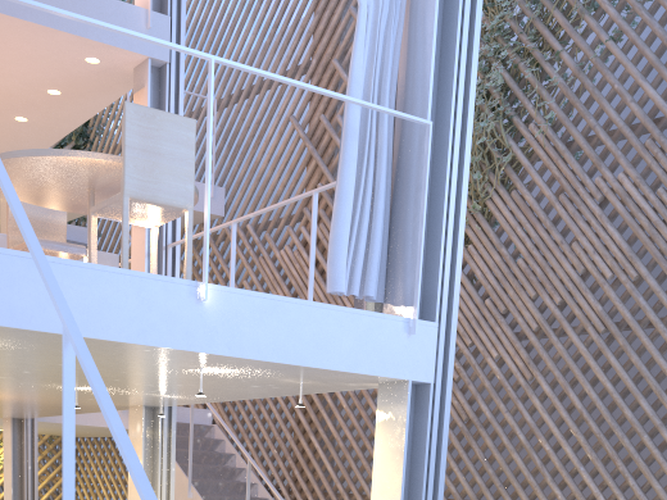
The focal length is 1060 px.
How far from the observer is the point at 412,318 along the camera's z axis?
3.18 m

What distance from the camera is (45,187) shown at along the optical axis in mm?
3413

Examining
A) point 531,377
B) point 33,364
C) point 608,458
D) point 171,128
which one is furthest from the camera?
point 531,377

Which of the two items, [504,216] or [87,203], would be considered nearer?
[87,203]

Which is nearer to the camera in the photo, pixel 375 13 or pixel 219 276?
pixel 375 13

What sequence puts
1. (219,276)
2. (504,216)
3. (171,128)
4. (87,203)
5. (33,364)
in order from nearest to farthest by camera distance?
(171,128) < (33,364) < (87,203) < (504,216) < (219,276)

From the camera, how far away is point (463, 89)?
337cm

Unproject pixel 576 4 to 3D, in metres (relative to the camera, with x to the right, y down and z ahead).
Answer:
(1.02, -0.93, 5.35)

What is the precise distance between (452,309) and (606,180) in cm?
209

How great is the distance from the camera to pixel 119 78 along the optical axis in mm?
5194

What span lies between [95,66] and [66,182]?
1813 mm

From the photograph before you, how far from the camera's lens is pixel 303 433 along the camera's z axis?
6479mm

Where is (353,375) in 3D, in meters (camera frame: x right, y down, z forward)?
(0.06, 0.32, 3.10)

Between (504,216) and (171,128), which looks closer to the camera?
(171,128)

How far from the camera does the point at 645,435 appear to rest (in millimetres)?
4577

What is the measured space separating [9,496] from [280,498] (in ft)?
5.71

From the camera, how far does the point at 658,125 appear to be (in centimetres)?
499

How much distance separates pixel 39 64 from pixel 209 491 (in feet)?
7.88

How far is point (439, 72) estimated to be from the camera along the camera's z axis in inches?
134

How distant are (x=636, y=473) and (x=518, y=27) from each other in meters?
2.10

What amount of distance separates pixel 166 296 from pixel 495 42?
128 inches

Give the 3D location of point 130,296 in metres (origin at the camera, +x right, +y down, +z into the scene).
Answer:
(-0.48, 0.10, 2.72)

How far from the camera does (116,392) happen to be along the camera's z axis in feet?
13.6
